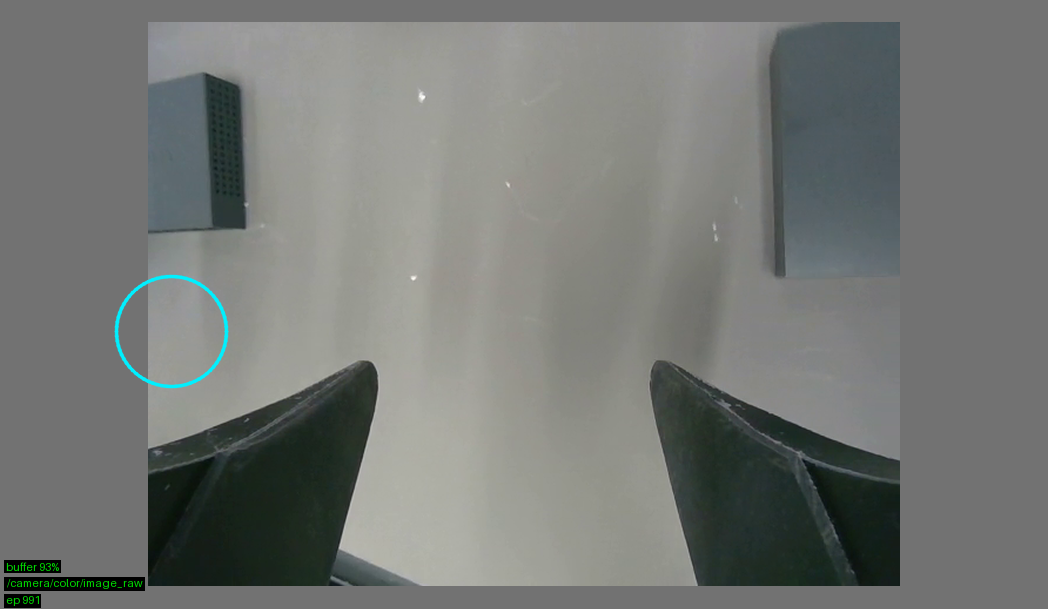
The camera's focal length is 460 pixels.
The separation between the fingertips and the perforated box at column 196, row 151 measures 29.1 cm.
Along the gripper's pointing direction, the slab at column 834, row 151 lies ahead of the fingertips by 8.4 cm.
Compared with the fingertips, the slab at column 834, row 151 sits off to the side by 12.8 cm to the right.
